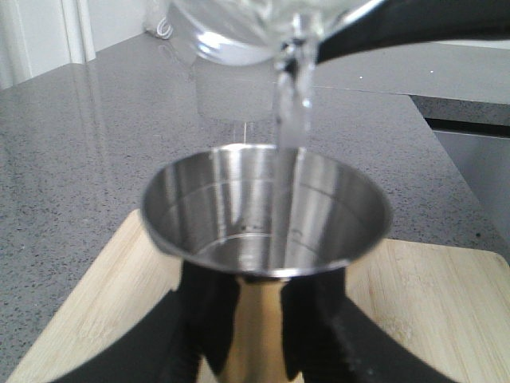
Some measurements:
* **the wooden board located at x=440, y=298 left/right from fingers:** Right: 11.7 cm
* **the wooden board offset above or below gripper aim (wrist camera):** Down: 8.6 cm
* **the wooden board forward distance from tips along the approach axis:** 10.5 cm
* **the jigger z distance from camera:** 5.9 cm
